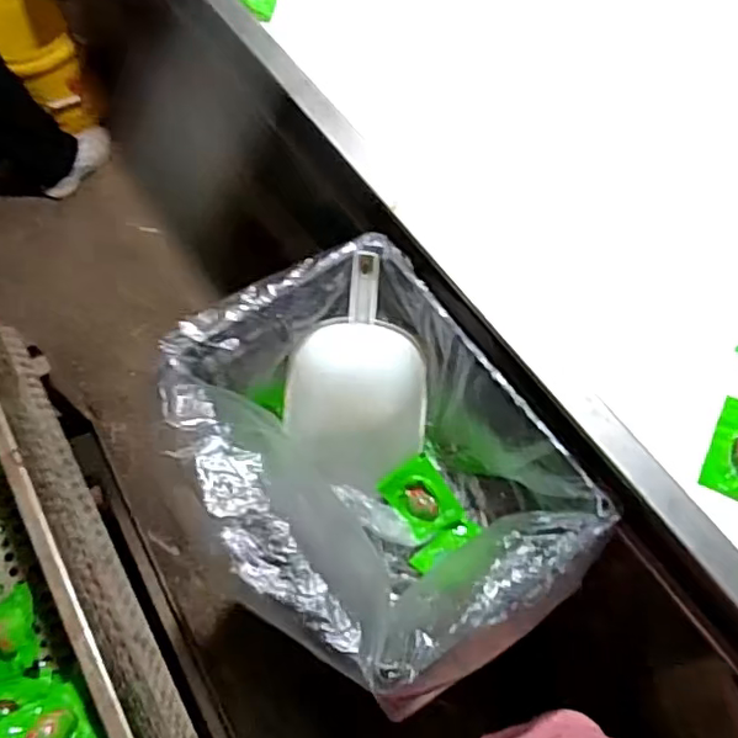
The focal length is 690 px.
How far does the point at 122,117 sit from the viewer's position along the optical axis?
1.883 meters

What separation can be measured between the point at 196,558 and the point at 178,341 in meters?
0.738

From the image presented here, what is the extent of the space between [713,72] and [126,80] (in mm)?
1390

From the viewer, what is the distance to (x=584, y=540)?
26.71 inches

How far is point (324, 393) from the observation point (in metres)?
0.880

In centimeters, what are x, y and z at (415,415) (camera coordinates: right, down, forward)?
(6.2, 6.2, 89.5)

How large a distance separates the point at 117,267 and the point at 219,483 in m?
1.191

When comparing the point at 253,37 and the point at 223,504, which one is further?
the point at 253,37

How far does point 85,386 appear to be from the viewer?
155.8 cm

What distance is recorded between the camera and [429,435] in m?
0.938

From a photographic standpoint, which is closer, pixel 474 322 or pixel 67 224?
pixel 474 322

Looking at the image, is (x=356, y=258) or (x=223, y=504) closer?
(x=223, y=504)

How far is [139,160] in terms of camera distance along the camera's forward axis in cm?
186.6

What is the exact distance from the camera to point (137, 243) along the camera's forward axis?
5.951 ft

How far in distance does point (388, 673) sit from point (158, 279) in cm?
138.0

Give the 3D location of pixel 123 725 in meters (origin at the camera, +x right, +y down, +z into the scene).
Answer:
(-0.230, 0.336, 0.650)

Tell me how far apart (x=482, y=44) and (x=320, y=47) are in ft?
0.825

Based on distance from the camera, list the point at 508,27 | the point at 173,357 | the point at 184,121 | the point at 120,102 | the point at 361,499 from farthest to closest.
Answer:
the point at 120,102
the point at 184,121
the point at 508,27
the point at 361,499
the point at 173,357

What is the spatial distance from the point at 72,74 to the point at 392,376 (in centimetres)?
147.4

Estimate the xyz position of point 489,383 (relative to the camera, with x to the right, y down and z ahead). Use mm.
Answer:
(138, 18, 776)

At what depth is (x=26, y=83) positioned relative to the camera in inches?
70.16

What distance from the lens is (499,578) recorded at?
0.675 m

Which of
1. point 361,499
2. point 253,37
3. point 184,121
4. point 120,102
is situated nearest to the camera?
point 361,499
